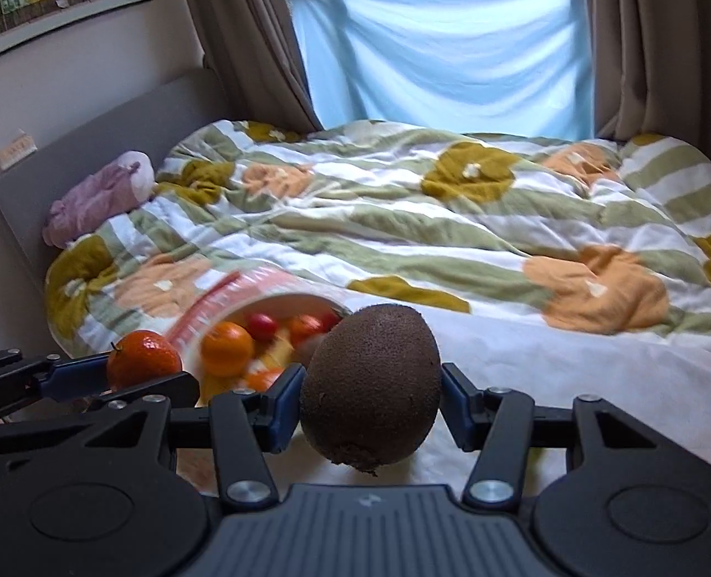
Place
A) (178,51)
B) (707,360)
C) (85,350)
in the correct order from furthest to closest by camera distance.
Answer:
(178,51) → (85,350) → (707,360)

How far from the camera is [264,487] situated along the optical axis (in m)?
0.058

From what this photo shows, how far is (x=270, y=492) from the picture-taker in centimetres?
5.7

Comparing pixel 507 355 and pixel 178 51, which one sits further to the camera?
pixel 178 51

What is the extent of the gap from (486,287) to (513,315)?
0.080 metres

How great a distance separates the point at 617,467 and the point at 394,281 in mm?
743

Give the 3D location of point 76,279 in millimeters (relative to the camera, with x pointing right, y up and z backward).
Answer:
(-782, 17, -964)

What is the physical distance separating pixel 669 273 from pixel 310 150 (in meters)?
1.186

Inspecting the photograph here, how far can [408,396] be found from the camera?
0.394 ft

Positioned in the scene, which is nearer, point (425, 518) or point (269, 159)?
point (425, 518)

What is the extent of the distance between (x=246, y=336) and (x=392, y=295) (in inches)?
15.08

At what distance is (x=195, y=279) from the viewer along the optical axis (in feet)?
3.170

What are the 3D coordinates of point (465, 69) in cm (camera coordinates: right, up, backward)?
(40.3, 80.5, -133.0)

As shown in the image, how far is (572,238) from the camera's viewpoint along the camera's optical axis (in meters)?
0.741

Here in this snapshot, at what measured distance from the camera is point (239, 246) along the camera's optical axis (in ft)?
3.436

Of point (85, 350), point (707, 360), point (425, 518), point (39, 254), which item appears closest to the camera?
point (425, 518)

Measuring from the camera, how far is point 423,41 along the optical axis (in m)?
1.327

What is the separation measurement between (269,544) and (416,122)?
1.668 m

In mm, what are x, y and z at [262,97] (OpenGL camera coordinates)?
(-396, 798, -1576)

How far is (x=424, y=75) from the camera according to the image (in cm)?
141.5

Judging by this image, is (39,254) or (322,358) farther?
(39,254)

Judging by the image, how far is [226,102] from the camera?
161.5 centimetres

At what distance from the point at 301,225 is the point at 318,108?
912 millimetres
